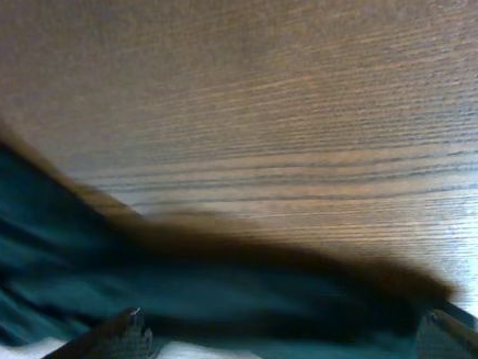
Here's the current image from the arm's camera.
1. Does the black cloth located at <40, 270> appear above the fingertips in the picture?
yes
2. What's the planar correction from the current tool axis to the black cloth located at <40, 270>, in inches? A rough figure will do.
8 in left, 4 in down
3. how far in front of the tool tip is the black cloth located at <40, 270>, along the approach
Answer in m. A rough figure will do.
0.16 m
